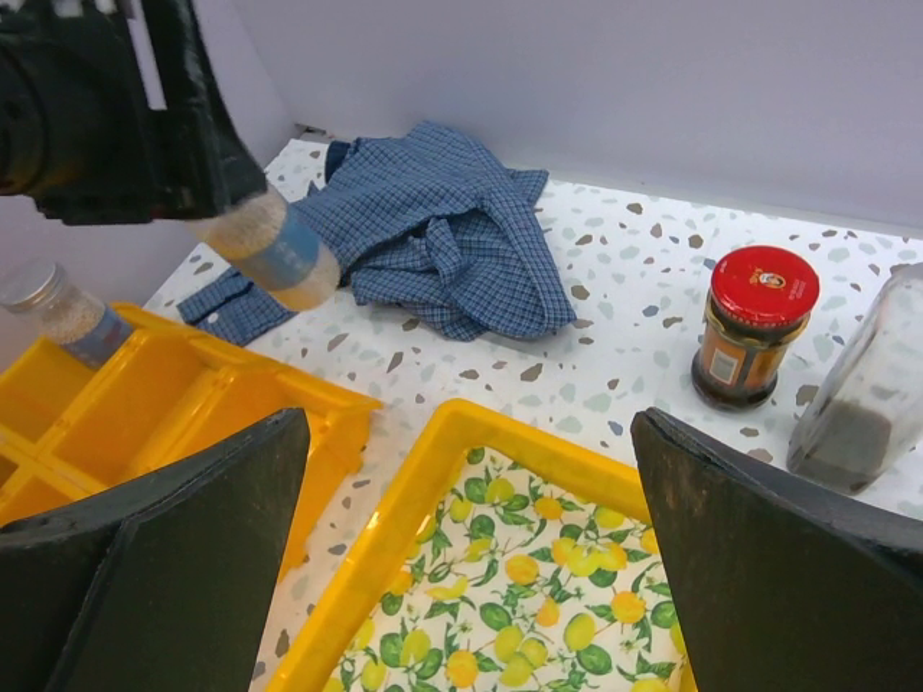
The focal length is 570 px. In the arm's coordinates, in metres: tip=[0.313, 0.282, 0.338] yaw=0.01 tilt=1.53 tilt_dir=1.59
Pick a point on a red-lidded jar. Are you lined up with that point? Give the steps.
Red-lidded jar: at (765, 291)
Spot straight below the gripper: (564, 639)
Offset right in the image ~ 0.156 m
Offset up in the image ~ 0.178 m
Image right, in the arm's axes = (cos(yaw), sin(yaw)) = (cos(0.01), sin(0.01)) = (1.000, 0.010)
Image up, in the arm's axes = (-sin(yaw), cos(yaw)) = (-0.010, 1.000)
Move = offset right * image right + offset up * image up = 0.156 * (1.000, 0.010) + 0.178 * (-0.010, 1.000) = (0.154, 0.180) m
New position = tip + move = (0.313, 0.282) + (0.154, 0.180) = (0.467, 0.462) m
Length of the move = sqrt(0.154**2 + 0.180**2) = 0.237 m
Lined up (within 0.02 m)? 0.237 >= 0.02, so no
